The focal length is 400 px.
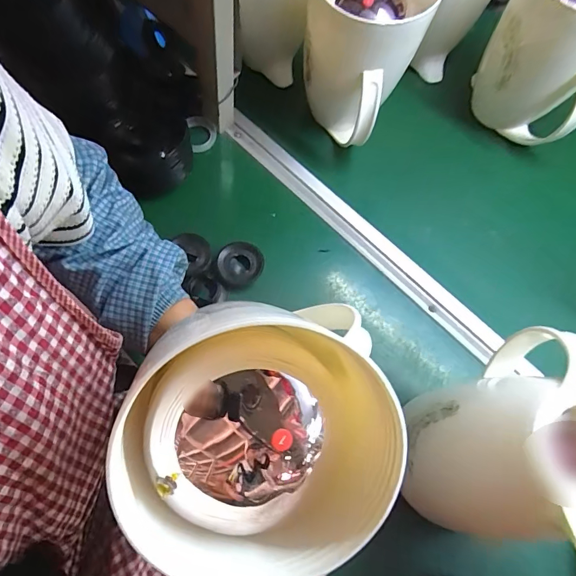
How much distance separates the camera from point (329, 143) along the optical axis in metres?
0.642

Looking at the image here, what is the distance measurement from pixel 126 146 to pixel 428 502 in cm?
54.9

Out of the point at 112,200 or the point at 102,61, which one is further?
the point at 102,61

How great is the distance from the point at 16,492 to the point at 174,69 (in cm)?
61.8

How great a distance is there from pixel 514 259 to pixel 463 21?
35.7 cm

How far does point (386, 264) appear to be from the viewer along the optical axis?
0.572 meters

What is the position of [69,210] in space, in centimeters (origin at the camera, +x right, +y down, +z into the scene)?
(-16.8, -5.8, 29.7)

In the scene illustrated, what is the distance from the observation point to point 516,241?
60.7cm

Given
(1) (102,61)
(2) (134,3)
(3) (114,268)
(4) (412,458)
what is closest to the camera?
(3) (114,268)

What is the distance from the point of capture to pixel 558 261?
1.988 ft

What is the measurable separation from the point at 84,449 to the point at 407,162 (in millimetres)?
569

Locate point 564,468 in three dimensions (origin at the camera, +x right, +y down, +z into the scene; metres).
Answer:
(0.198, 0.133, 0.309)

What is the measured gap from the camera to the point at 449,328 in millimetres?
543

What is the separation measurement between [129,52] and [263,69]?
0.206 metres

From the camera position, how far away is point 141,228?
0.395m

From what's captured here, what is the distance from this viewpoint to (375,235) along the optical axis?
58.1cm

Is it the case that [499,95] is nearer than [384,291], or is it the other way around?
[384,291]

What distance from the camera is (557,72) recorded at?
1.863ft

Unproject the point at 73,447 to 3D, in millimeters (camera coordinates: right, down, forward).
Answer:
(-149, 111, 253)

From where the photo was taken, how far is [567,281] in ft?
1.960

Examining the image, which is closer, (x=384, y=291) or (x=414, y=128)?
(x=384, y=291)

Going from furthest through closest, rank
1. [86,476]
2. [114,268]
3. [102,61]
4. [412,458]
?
[102,61] → [412,458] → [114,268] → [86,476]

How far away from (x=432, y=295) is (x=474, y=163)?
219mm
